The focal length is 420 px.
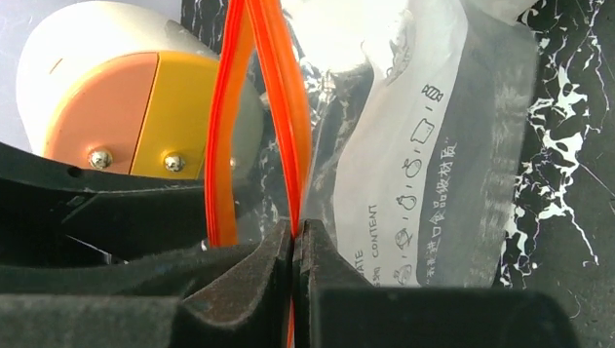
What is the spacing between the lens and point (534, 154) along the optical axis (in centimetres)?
32.5

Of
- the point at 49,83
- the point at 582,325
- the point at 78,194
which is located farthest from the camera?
the point at 49,83

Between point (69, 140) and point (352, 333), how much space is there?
1.403ft

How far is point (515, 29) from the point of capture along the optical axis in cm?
31.2

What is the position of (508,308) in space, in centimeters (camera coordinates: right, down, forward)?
(1.6, 1.1, 3.3)

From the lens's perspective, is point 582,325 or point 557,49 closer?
point 582,325

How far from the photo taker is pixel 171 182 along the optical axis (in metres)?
0.20

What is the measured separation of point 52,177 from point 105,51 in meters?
0.26

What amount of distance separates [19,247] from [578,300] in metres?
0.35

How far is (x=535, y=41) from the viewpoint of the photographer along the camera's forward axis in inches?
12.78

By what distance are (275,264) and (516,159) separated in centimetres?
28.3

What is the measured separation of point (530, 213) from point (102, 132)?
387 millimetres

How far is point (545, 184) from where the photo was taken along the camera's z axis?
32.0 centimetres

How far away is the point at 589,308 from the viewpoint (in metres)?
0.30

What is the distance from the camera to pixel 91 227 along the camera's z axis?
19.1cm

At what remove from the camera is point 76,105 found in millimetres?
384

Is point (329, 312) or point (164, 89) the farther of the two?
point (164, 89)

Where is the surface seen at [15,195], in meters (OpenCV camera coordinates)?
(-0.118, 0.009, 0.173)

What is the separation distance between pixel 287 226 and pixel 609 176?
0.27 m

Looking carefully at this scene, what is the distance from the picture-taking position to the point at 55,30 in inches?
17.68

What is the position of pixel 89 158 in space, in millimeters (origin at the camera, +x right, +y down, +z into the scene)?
(-208, -15, 408)

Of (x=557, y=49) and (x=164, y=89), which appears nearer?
(x=557, y=49)

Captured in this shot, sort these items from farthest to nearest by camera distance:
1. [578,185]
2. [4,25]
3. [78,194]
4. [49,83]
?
[4,25], [49,83], [578,185], [78,194]
